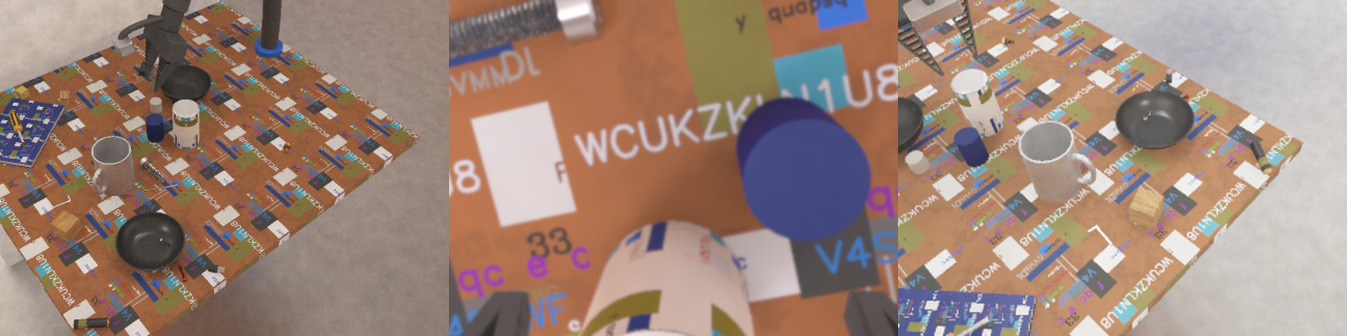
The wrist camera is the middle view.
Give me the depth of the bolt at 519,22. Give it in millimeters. ~299 millimeters
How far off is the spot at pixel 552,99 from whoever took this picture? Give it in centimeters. ~32.8 centimeters
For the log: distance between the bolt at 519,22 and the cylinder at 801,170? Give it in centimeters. ~12.9 centimeters
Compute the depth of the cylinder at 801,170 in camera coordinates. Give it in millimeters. ~266 millimeters
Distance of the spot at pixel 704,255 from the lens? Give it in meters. ~0.298 meters
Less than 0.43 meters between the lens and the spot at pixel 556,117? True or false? True
